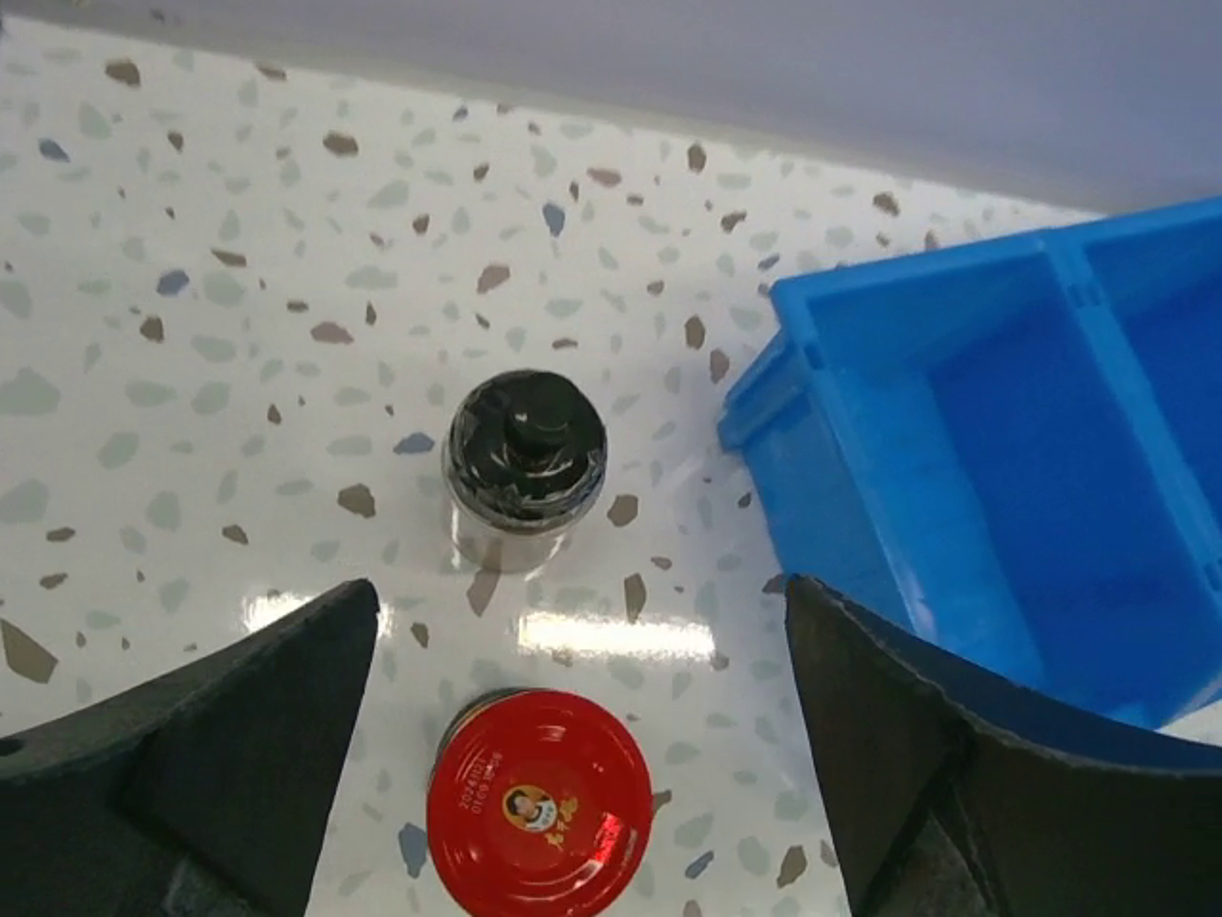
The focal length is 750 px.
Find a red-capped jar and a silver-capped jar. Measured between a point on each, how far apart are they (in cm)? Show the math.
Red-capped jar: pixel (541, 797), depth ≈ 21.2 cm
Silver-capped jar: pixel (524, 449), depth ≈ 25.3 cm
Gap across the image ≈ 10.1 cm
Depth gap = 25.3 - 21.2 = 4.1 cm
Distance = √(gap across the image² + depth gap²) = √(10.1² + 4.1²) = 10.9 cm
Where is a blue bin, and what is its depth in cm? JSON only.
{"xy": [974, 428], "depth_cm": 41.1}
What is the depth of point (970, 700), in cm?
8.3
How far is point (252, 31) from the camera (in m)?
0.428
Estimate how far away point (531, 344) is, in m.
0.400
